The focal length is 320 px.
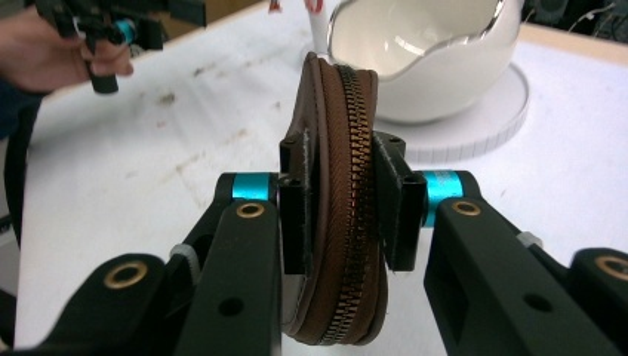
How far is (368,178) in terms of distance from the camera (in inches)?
4.01

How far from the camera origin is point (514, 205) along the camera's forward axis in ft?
0.681

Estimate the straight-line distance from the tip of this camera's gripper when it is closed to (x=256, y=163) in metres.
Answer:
0.183

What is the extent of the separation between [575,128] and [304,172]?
25.7cm

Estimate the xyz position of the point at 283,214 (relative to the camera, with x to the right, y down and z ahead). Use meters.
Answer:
(-0.008, 0.009, 0.085)

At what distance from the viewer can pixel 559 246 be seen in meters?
0.184

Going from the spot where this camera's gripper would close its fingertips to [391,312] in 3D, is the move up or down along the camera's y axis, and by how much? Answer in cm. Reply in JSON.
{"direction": "down", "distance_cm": 6.5}

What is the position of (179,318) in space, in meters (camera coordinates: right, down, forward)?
(-0.025, 0.026, 0.060)

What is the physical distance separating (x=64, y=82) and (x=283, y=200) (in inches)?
13.87

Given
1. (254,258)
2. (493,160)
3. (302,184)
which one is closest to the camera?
(254,258)

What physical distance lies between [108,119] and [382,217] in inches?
16.31

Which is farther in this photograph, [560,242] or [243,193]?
[560,242]

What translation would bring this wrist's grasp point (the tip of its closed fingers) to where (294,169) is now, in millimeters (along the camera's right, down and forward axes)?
(-14, -11, -20)

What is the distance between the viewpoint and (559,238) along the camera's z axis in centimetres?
18.7

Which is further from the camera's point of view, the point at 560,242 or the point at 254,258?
the point at 560,242

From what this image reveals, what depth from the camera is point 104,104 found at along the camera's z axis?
428 millimetres

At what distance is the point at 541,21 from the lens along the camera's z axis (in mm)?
1278

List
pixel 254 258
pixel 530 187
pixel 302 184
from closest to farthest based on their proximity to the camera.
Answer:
pixel 254 258, pixel 302 184, pixel 530 187

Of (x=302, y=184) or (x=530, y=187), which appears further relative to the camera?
(x=530, y=187)

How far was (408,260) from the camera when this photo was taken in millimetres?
89

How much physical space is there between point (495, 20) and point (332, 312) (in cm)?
18.7

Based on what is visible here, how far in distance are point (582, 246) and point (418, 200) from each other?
164mm

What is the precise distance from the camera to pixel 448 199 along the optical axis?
78mm

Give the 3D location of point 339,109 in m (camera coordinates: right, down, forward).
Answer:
(0.009, -0.024, 0.112)

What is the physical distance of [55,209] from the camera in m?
0.294

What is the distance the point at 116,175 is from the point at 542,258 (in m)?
0.343

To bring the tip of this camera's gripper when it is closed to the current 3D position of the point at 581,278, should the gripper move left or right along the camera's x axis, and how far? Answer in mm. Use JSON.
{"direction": "right", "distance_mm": 41}
